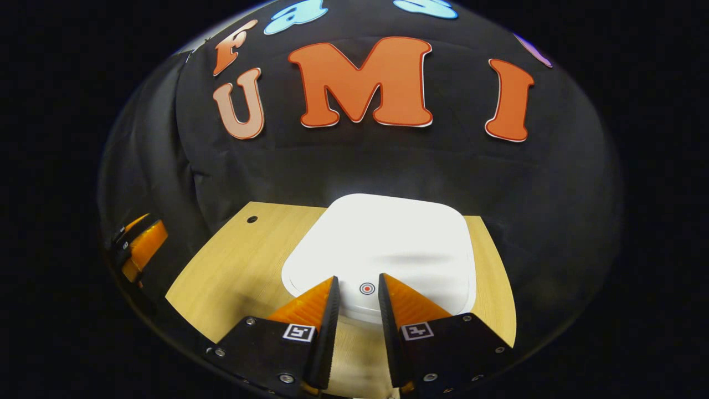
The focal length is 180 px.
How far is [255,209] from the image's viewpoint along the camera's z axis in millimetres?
725

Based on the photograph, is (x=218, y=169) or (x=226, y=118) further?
(x=218, y=169)

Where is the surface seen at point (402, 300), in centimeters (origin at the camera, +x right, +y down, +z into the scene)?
(3.2, 7.4, 10.2)

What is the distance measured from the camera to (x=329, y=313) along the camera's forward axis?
0.290 feet

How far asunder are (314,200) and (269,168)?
0.23 metres

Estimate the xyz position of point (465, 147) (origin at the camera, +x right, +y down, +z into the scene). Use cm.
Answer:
(28.5, -16.8, 37.8)

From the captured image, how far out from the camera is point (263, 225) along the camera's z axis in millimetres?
627

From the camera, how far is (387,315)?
85 millimetres

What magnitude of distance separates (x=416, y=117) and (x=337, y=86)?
0.20m

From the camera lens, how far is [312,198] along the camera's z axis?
0.65 meters

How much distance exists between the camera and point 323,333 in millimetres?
67

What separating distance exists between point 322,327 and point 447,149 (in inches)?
18.78

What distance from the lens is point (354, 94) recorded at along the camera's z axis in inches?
13.34

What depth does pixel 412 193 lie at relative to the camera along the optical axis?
1.744 ft

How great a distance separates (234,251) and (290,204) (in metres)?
0.33

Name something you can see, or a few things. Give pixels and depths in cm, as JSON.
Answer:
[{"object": "wooden desk", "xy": [232, 271], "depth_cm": 44.2}]

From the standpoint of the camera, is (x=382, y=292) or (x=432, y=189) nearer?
(x=382, y=292)

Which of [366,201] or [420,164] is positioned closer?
[366,201]
